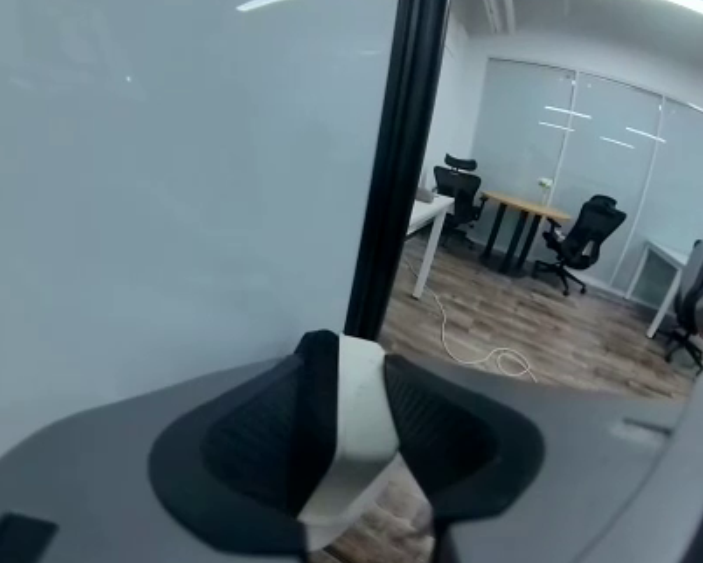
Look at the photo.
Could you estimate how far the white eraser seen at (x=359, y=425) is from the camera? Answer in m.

It's roughly 0.099 m from the lens.

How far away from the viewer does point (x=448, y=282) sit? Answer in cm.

Approximately 235.4 cm.

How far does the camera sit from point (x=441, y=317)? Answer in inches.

It's roughly 73.9 in from the lens.

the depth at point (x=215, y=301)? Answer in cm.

Close to 7.8 cm.

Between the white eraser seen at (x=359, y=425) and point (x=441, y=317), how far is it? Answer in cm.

Around 190.0 cm, point to point.

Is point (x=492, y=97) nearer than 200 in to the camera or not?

yes

